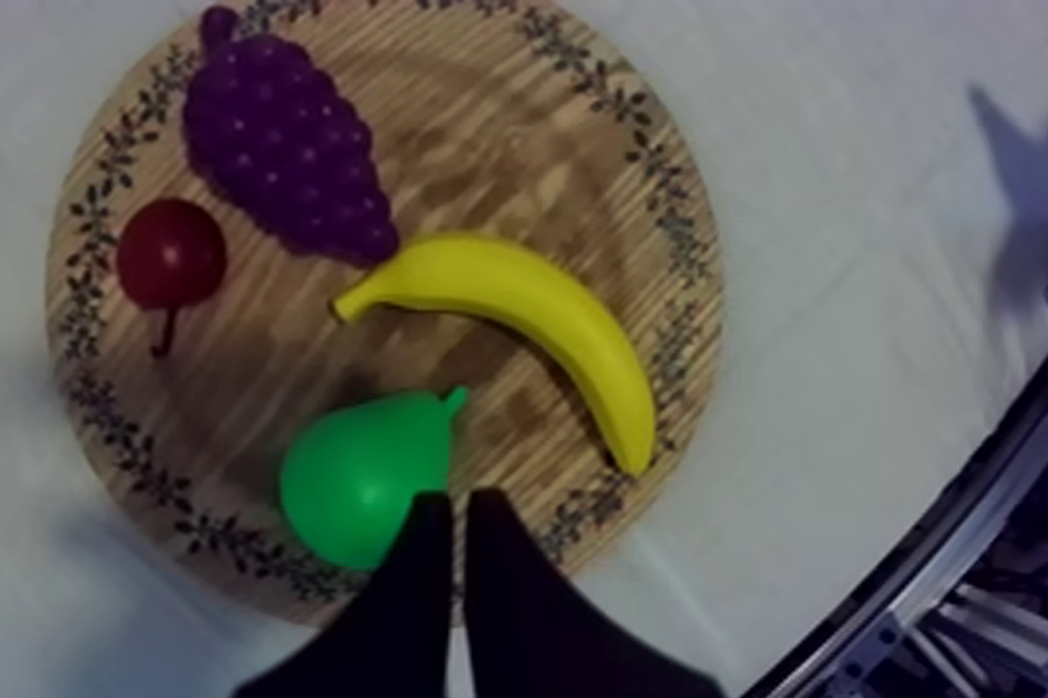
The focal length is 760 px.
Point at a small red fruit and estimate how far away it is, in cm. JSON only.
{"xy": [170, 242], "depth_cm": 31.3}
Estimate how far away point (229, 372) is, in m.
0.360
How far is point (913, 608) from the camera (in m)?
0.414
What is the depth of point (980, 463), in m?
0.436
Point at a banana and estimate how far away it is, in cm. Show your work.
Position in the image: (459, 274)
Endpoints: (389, 260), (651, 400)
Span in the image = √((651 - 389)² + (400 - 260)²) = 297 px
True span ≈ 13.8 cm
Distance = focal length · true span / span in the image = 760 · 13.8 / 297 = 35.3 cm
